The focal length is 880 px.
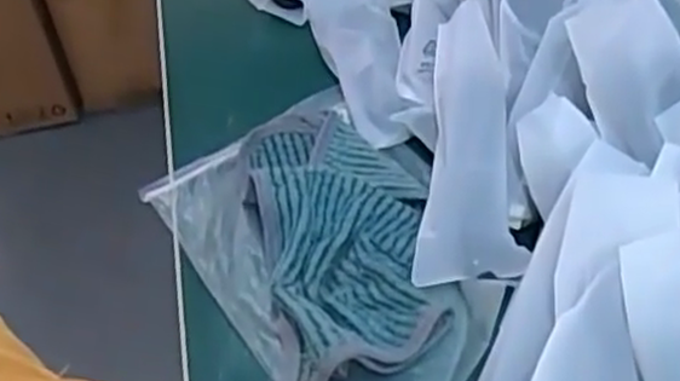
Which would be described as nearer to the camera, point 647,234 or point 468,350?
point 647,234

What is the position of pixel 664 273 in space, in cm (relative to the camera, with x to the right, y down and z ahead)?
(13.0, 3.3, 35.9)

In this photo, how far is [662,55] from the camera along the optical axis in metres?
0.426

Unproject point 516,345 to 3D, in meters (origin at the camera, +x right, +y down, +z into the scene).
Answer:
(0.078, 0.069, 0.398)

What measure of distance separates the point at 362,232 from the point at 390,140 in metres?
0.087

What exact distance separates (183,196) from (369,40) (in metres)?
0.161

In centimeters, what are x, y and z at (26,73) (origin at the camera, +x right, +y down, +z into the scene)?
(-54.4, -20.3, 150.8)

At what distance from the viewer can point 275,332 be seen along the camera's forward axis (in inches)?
17.45

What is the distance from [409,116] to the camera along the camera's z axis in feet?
1.702

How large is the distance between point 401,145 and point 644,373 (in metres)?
0.212

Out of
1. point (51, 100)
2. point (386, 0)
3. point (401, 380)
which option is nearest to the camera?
point (401, 380)

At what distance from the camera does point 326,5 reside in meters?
0.604

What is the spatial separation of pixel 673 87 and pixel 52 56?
1328 millimetres

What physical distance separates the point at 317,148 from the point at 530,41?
13.7 centimetres

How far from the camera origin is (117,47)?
156.5 centimetres

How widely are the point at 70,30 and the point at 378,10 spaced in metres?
1.109

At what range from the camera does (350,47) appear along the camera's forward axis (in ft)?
1.860

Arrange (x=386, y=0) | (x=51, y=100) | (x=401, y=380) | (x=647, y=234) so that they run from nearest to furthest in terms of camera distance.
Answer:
(x=647, y=234) < (x=401, y=380) < (x=386, y=0) < (x=51, y=100)

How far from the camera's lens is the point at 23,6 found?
1408 millimetres

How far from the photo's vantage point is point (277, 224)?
46.8 centimetres

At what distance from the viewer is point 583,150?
0.434 meters

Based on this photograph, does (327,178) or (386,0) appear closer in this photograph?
(327,178)
